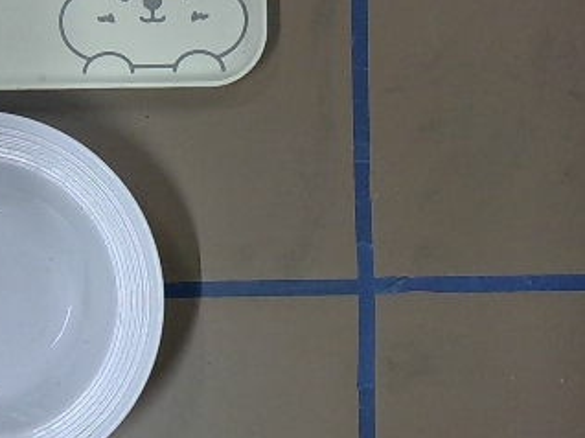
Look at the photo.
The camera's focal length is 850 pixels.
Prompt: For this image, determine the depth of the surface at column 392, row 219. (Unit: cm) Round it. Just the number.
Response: 52

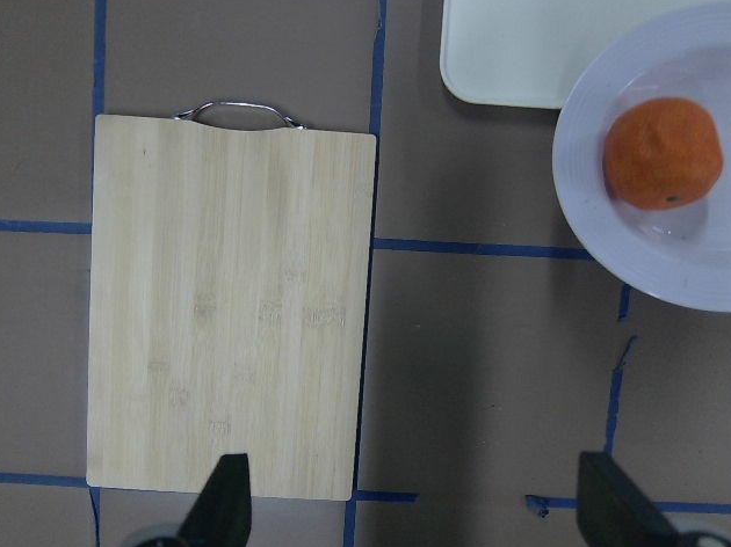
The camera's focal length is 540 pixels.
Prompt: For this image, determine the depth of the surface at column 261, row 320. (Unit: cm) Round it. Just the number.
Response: 47

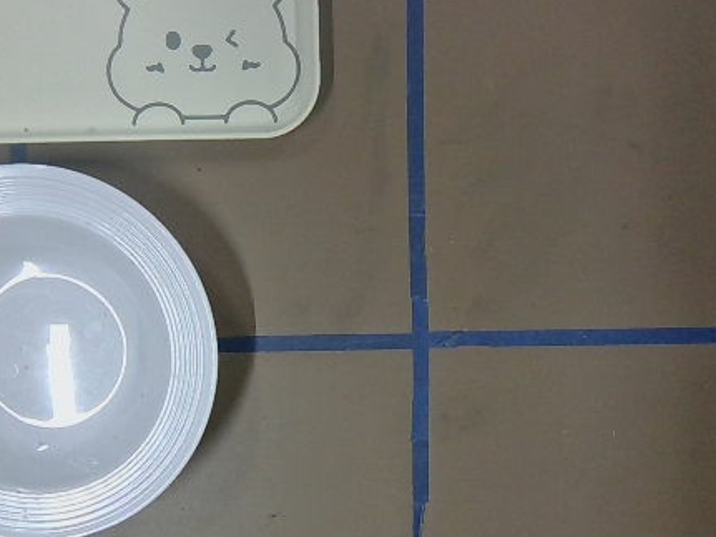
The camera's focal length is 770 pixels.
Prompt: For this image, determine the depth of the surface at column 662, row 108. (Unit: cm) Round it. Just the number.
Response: 46

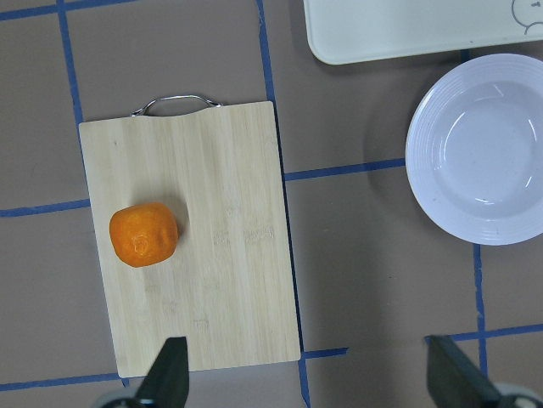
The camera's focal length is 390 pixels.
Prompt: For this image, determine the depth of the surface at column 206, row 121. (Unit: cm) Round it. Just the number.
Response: 47

